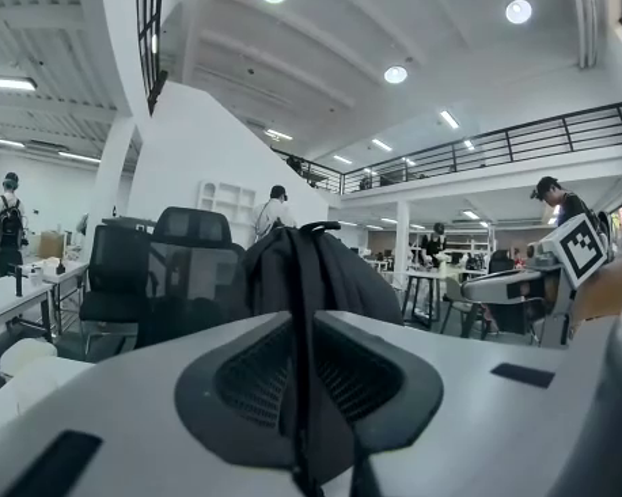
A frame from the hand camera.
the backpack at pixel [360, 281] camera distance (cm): 32.9
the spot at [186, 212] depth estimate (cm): 83.9
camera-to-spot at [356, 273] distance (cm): 33.4
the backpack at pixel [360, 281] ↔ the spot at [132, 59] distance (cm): 273.5
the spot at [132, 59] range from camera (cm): 105.9
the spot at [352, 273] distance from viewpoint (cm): 32.9
